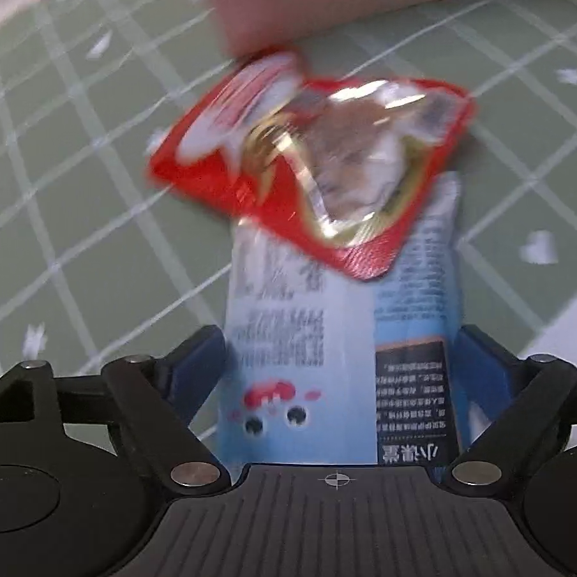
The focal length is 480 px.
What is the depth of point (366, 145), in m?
0.174
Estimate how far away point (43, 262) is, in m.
0.189
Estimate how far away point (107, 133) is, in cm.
22.0
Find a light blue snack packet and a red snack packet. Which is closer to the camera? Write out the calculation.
Light blue snack packet: pixel (335, 373), depth ≈ 13.6 cm
Red snack packet: pixel (332, 165), depth ≈ 17.0 cm
Compare the depths: 13.6 < 17.0
Closer: light blue snack packet
